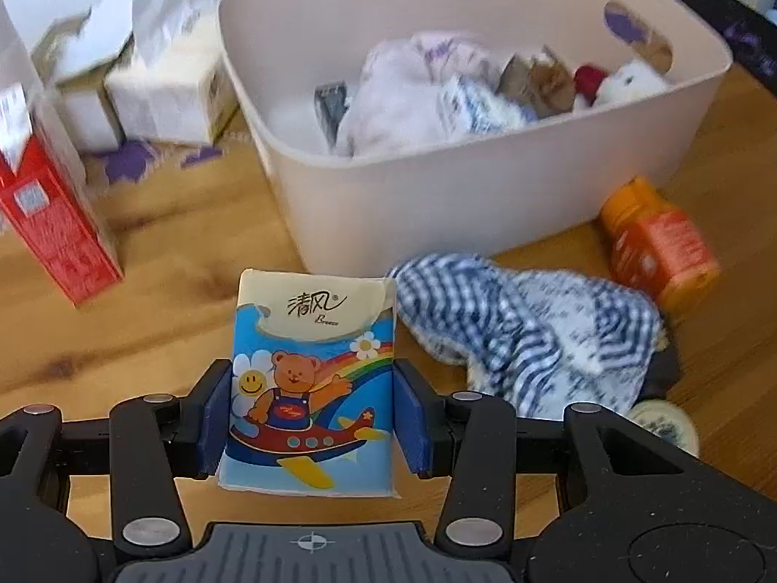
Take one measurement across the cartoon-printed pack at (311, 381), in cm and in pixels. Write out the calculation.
Physical size ≈ 5.6 cm
Edges: (304, 494), (318, 276)
Size in the image = sqrt((318 - 304)^2 + (494 - 276)^2) = 218 px
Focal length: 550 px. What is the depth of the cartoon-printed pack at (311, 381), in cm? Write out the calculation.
Depth = focal length * physical size / size in the image = 550 * 5.6 / 218 = 14.1 cm
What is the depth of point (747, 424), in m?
0.227
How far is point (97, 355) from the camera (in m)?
0.300
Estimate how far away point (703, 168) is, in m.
0.339
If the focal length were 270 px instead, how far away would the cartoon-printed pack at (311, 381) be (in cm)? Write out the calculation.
Depth = focal length * physical size / size in the image = 270 * 5.6 / 218 = 6.9 cm
